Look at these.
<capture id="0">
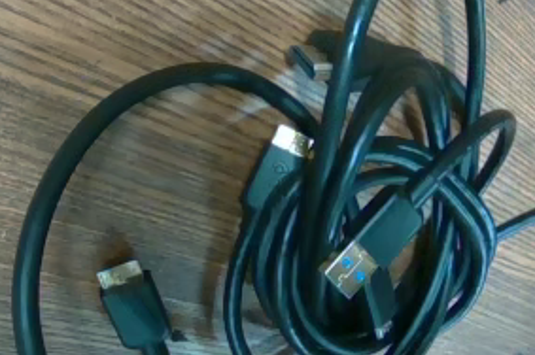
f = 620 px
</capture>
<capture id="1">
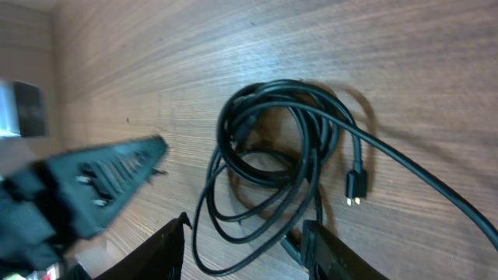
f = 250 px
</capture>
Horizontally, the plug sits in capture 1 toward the right.
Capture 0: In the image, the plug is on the left.
